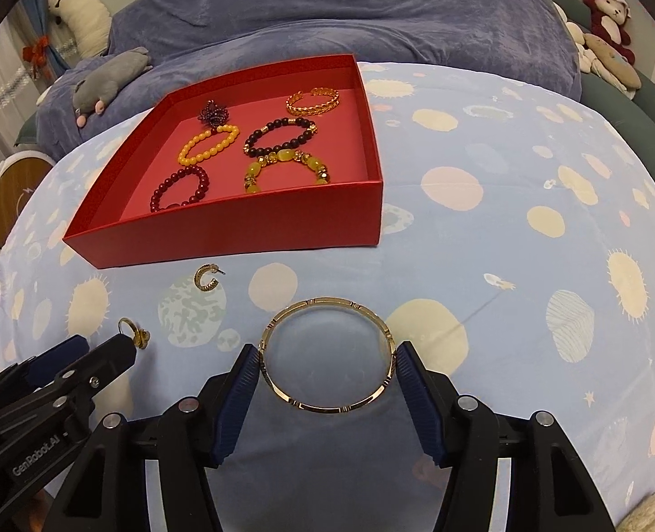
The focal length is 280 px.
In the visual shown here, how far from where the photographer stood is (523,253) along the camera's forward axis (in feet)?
0.489

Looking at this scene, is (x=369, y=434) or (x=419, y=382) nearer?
(x=419, y=382)

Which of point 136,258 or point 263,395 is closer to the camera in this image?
point 263,395

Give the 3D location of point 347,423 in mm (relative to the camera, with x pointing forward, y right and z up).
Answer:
(115, 9, -72)

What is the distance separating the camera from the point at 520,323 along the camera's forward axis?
127 mm

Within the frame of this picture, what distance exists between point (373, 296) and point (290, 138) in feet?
0.561

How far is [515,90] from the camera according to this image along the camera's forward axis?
0.293m

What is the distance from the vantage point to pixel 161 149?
27.3 cm

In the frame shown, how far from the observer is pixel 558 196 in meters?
0.173

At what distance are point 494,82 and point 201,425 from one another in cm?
50.0

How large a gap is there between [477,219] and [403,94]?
201 mm

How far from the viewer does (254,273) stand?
16.4cm

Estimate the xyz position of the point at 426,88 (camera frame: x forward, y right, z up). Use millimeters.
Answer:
(283, 122, 224)

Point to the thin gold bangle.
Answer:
(327,354)

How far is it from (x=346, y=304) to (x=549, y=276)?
5.24 inches

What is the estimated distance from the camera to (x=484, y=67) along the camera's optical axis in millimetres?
599

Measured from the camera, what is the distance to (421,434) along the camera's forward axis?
78mm

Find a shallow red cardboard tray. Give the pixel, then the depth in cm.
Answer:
[254, 230], 15.1 cm

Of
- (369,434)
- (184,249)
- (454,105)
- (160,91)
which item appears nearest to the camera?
(369,434)
